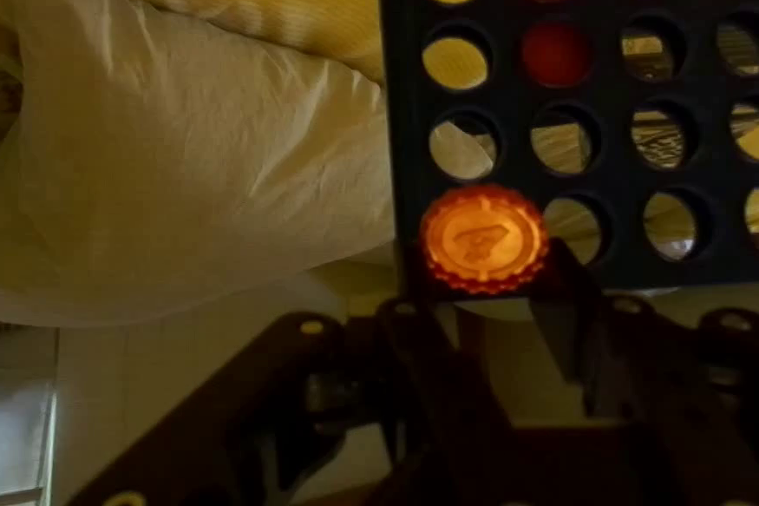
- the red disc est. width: 1.2 in.
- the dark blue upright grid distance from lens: 8.6 in.
